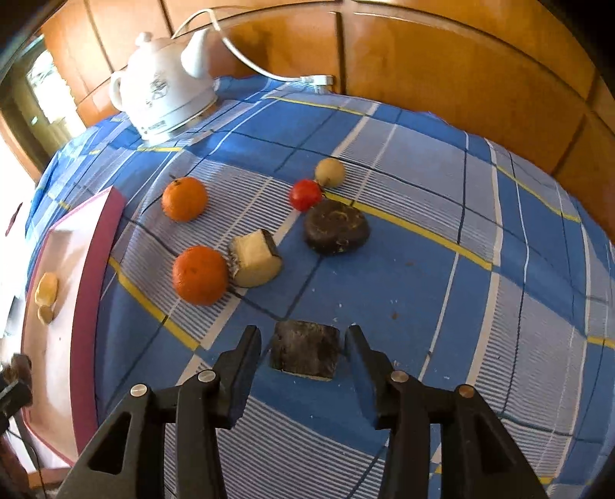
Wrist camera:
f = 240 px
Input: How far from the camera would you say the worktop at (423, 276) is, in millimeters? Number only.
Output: 149
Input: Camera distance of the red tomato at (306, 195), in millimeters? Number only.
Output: 168
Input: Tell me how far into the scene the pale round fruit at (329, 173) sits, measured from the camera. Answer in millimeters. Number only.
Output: 179
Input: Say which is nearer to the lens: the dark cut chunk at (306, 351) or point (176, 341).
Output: dark cut chunk at (306, 351)
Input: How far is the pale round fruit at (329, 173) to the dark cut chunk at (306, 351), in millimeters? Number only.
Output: 139
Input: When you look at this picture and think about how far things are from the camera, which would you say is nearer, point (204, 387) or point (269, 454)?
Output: point (204, 387)
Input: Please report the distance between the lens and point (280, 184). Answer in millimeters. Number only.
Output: 197
